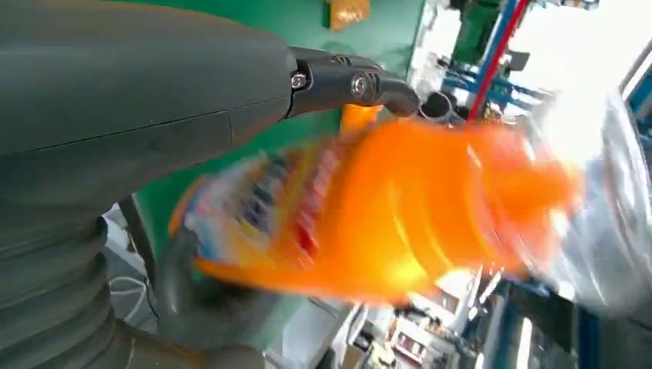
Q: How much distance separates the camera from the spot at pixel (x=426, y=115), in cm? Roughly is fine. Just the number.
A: 104
